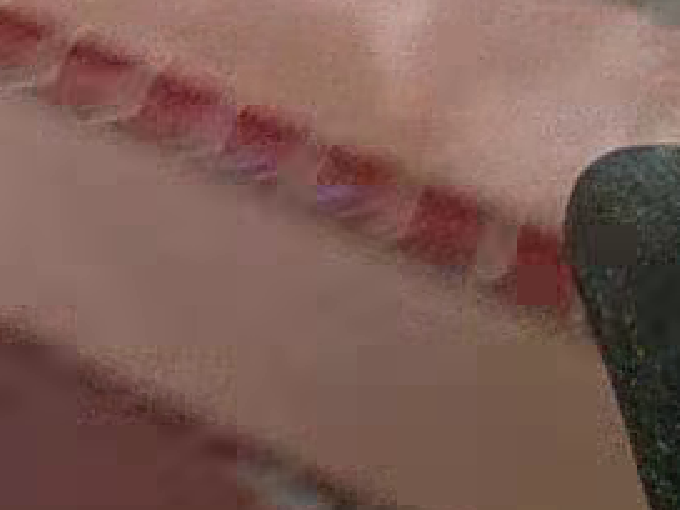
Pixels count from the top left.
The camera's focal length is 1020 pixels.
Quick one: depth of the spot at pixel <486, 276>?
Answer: 0.193 m
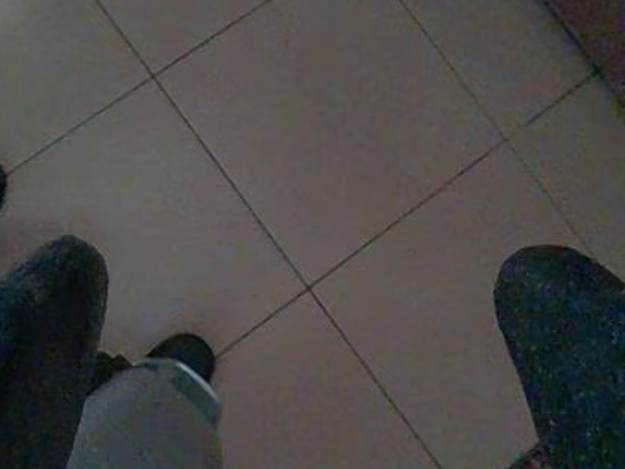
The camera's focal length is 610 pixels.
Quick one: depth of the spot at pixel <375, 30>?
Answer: 0.709 m
